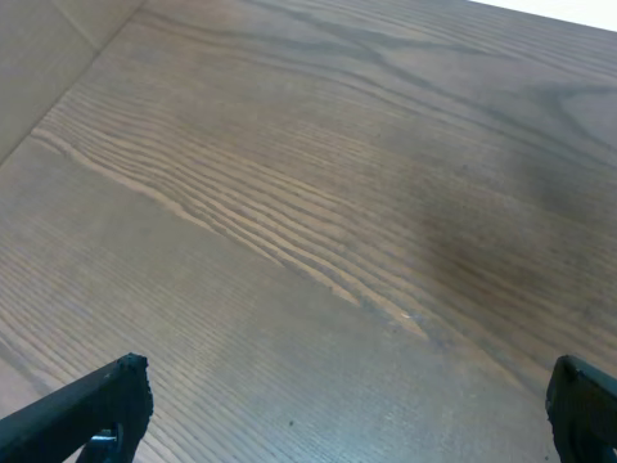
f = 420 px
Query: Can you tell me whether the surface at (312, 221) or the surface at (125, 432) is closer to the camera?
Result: the surface at (125, 432)
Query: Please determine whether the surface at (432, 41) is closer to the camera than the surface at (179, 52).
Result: yes
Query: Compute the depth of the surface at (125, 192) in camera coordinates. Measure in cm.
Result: 44.6 centimetres
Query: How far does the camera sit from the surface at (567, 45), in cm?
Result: 38.2 centimetres
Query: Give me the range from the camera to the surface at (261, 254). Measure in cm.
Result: 37.8 centimetres
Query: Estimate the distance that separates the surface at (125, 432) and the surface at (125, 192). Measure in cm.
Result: 39.3 centimetres
